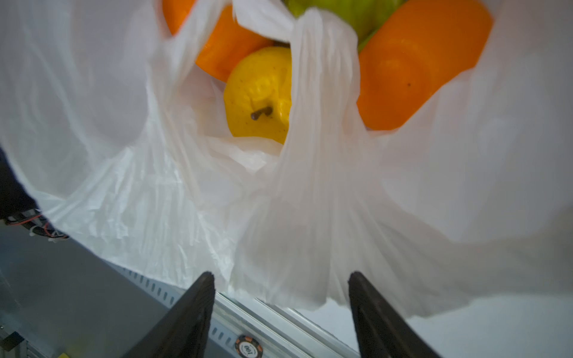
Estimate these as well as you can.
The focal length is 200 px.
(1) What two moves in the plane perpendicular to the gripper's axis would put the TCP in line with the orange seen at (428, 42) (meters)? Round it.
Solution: 0.08 meters to the right / 0.10 meters up
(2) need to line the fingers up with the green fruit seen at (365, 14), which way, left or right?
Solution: Right
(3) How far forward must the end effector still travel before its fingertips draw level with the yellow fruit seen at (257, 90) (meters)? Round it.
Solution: 0.07 meters
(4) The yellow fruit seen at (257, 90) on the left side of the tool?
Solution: Yes
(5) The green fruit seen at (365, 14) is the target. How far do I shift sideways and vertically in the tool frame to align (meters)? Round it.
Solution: 0.05 meters to the right / 0.11 meters up
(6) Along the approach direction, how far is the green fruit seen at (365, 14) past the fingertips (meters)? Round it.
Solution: 0.07 meters
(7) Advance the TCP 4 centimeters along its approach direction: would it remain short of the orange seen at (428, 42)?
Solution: Yes
